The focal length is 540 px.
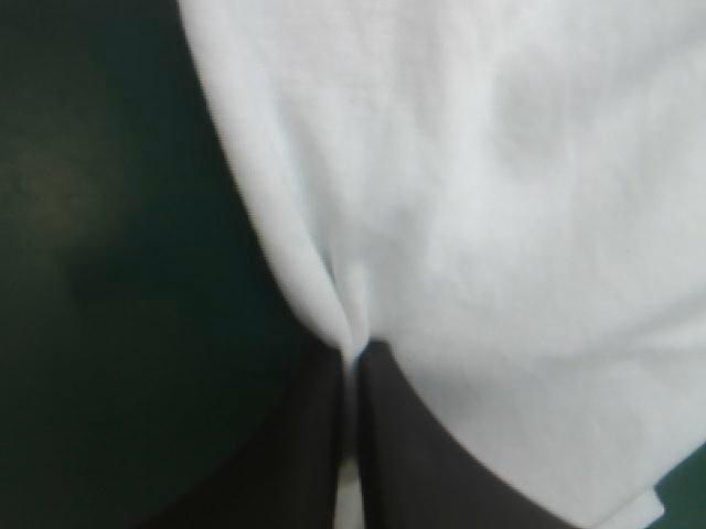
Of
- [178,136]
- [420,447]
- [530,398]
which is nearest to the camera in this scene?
[420,447]

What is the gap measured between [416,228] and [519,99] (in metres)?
0.033

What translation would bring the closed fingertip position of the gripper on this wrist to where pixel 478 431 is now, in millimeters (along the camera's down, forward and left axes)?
(14, 7, -28)

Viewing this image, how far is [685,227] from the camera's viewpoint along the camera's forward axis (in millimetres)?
120

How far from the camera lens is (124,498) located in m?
0.126

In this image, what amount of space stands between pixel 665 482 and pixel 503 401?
0.174 feet

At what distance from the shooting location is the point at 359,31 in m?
0.102

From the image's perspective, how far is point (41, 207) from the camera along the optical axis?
102mm

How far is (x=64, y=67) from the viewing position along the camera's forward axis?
9.4 cm

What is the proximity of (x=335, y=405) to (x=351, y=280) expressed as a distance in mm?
28

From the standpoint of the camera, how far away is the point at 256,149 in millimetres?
103

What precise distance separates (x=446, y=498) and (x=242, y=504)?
0.024m

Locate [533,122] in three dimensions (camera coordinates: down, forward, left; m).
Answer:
(-0.023, 0.112, -0.038)

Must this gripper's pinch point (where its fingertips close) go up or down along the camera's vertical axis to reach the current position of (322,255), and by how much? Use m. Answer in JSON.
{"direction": "up", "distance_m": 0.028}

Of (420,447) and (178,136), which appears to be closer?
(420,447)

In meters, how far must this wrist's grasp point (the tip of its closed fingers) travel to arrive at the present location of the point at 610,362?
0.058

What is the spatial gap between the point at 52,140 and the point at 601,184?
108mm

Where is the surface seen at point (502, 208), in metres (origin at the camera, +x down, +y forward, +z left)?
(-0.006, 0.114, -0.032)

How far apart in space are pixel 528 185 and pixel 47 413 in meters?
0.112

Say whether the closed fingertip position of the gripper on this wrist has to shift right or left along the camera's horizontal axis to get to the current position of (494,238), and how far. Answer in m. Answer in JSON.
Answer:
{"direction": "right", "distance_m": 0.029}

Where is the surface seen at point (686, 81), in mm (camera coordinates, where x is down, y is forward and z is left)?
(-33, 116, -71)

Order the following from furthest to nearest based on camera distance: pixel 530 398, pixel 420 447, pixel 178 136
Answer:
pixel 530 398 → pixel 178 136 → pixel 420 447

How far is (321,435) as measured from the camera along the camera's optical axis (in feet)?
0.264

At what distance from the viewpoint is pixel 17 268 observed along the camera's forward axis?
105 millimetres

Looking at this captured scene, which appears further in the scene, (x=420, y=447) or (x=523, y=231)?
(x=523, y=231)

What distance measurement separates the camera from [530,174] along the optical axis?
11.4 cm

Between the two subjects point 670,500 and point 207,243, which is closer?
point 207,243
